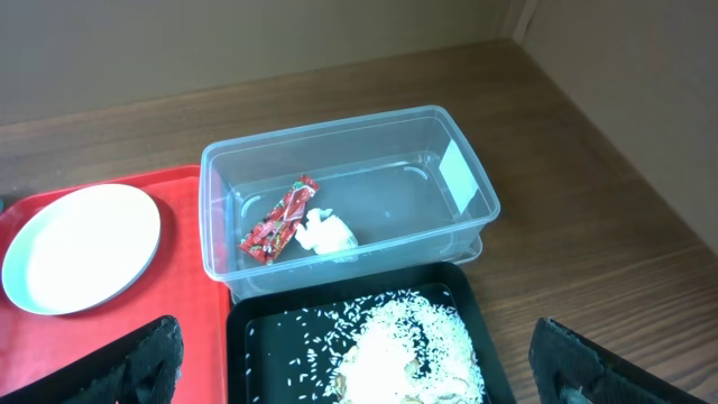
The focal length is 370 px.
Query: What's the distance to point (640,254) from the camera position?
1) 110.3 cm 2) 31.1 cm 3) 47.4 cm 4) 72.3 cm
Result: 3)
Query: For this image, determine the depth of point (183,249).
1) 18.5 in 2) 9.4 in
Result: 1)
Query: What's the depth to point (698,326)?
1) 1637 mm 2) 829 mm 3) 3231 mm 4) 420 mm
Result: 4)
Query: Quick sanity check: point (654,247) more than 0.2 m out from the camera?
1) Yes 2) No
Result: 1)
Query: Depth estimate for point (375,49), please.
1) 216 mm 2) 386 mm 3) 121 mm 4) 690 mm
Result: 4)
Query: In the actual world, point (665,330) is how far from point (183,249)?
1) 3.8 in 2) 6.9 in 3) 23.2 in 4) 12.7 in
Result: 3)
